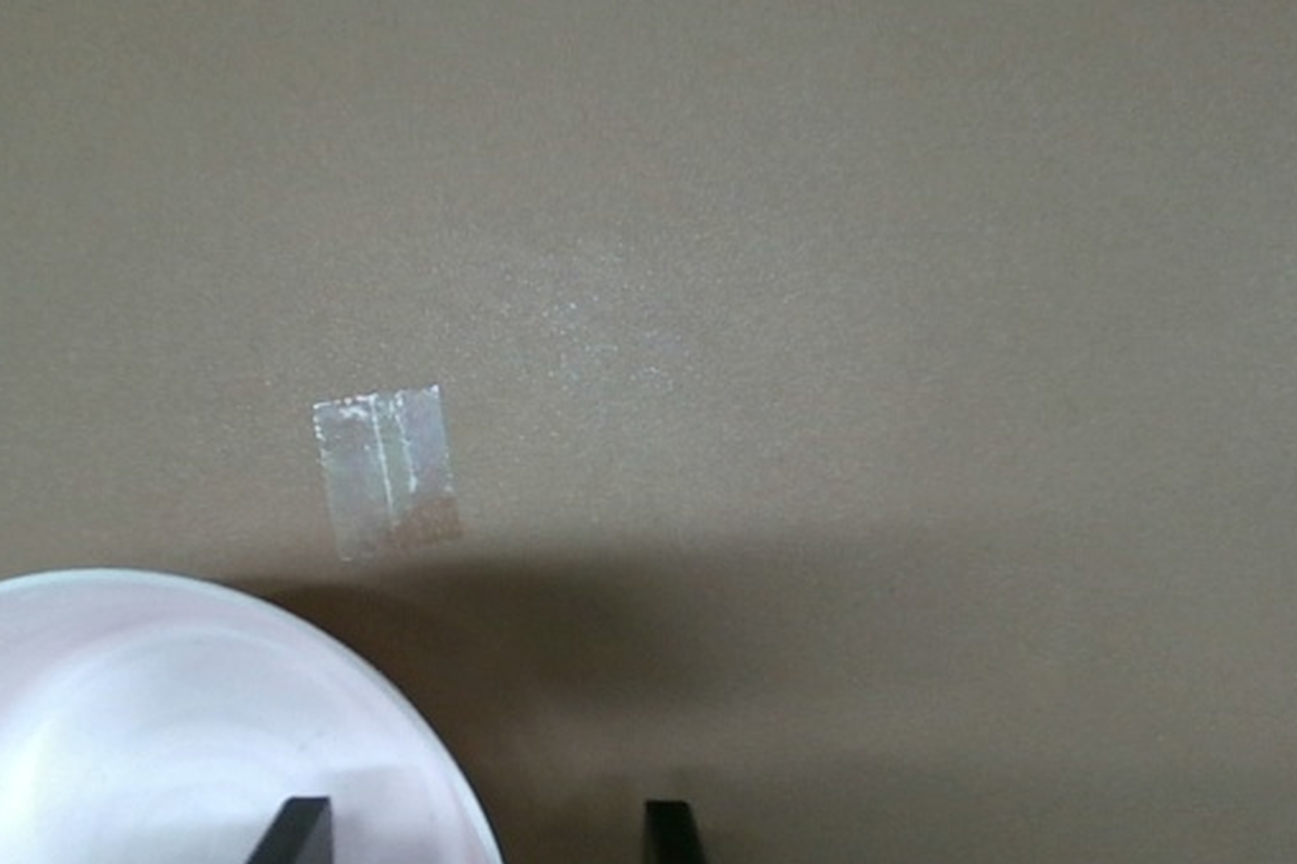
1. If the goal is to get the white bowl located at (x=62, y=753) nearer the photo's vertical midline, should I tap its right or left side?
Left
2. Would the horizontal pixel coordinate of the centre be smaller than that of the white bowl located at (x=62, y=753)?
No
